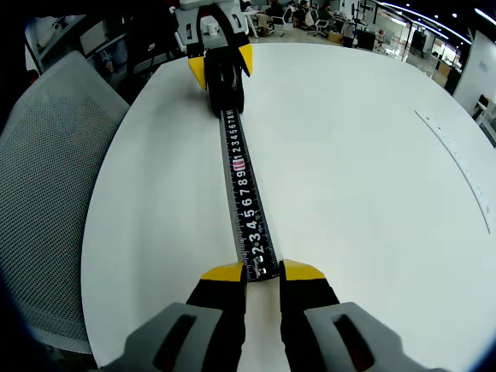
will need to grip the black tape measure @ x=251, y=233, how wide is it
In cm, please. 2.6 cm wide.
